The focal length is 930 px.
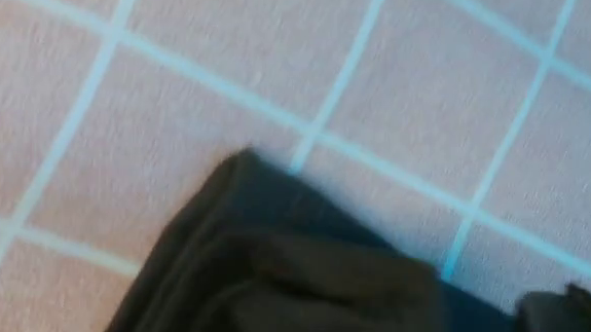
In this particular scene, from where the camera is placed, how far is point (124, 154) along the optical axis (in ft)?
0.578

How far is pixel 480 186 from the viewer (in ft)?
0.702

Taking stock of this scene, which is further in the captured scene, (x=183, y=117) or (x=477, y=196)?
(x=477, y=196)

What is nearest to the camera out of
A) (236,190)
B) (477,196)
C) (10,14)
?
(10,14)

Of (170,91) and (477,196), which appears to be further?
(477,196)

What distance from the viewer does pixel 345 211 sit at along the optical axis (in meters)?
0.199

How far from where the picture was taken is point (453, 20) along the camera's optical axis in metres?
0.206

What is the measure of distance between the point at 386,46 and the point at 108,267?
74mm

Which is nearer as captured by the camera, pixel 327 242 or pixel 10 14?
pixel 10 14

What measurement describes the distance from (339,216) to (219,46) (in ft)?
0.148

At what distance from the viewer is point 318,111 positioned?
194 millimetres

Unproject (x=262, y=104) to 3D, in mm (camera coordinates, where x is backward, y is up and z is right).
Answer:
(-188, 13, -7)

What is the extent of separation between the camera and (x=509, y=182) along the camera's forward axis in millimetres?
217

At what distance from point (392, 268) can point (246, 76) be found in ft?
0.156

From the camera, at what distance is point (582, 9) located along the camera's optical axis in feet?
0.729

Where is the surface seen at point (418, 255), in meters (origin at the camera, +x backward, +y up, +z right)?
(-0.206, -0.020, 0.027)

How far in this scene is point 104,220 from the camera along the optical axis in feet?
0.580

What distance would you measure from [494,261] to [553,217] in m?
0.020

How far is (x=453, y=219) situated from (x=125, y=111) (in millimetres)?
80

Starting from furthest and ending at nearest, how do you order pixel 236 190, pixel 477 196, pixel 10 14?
pixel 477 196
pixel 236 190
pixel 10 14

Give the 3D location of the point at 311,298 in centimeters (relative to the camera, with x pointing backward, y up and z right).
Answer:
(-17.8, -2.5, 0.3)

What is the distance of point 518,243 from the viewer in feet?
0.718

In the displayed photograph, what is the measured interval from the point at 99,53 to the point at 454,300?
3.79 inches
